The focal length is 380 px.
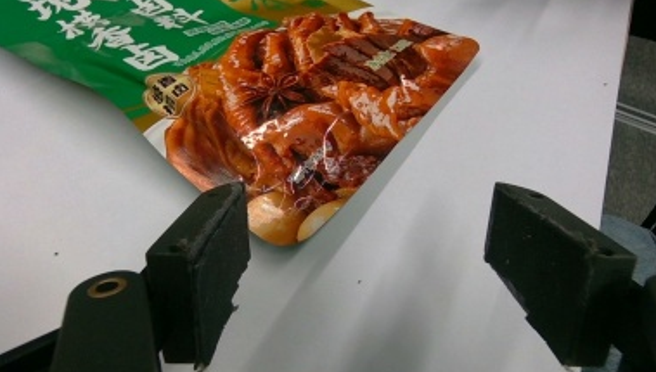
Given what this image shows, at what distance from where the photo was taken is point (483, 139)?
0.177 metres

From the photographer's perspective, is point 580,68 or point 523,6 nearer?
point 580,68

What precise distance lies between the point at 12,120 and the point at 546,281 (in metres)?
0.219

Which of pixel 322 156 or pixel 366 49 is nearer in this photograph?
pixel 322 156

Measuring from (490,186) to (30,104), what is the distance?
0.216 m

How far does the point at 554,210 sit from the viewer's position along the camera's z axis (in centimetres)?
7.9

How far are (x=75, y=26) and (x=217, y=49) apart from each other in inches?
3.13

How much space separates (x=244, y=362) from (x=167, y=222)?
0.061m

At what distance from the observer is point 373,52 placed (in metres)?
0.195

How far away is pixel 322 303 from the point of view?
13.0 centimetres

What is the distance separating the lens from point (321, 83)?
176mm

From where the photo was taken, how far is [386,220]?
0.493ft

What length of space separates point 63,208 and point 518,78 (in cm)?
22.7

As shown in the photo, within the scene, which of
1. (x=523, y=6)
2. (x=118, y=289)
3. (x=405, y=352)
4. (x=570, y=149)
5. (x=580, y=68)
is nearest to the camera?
(x=118, y=289)

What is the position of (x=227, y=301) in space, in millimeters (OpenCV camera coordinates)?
(-22, 26, 84)

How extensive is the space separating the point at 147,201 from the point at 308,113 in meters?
0.075

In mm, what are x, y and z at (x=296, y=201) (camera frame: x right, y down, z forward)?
(-12, 6, 142)

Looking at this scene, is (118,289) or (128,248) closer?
(118,289)

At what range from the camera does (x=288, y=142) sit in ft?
0.508

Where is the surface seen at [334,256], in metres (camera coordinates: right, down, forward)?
(0.003, 0.026, 0.141)

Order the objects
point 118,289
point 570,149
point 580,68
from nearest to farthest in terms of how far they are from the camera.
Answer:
point 118,289 < point 570,149 < point 580,68

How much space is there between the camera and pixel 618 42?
227 millimetres

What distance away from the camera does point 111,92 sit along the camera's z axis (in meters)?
0.166
